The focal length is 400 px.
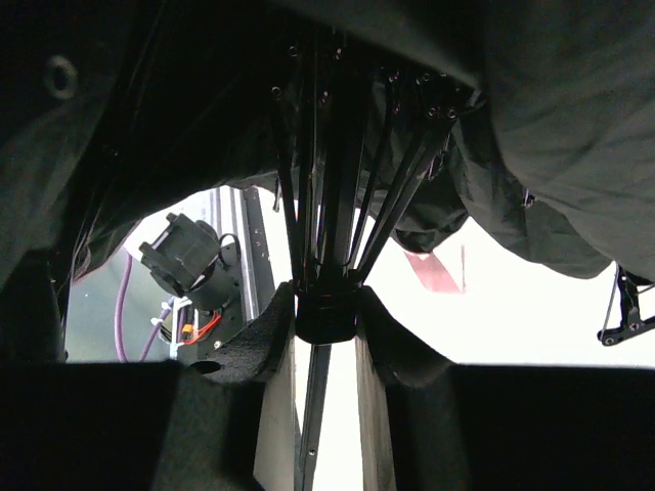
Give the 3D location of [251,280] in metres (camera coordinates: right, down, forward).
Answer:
(-0.119, 0.048, 0.587)

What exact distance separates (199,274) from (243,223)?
0.202 m

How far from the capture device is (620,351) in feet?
1.182

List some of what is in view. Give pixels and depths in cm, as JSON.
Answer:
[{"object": "black runner", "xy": [328, 317], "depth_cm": 13.1}, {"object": "ribs", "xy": [353, 174], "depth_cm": 11.9}]

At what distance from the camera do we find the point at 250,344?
0.090 meters

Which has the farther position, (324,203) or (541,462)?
(324,203)

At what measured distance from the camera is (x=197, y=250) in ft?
1.600

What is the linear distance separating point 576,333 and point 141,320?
58.4 cm

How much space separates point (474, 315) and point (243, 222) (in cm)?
41.5

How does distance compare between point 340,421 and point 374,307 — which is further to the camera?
point 340,421

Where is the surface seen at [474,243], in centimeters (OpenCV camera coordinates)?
(17.4, -0.5, 49.0)

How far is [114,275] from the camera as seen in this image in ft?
2.378

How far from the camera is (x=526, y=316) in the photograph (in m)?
0.411

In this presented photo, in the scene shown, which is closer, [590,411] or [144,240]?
[590,411]

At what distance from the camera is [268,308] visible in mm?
118

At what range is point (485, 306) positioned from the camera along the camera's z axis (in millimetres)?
435

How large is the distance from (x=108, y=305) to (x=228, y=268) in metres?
0.237

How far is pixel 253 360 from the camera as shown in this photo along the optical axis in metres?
0.081
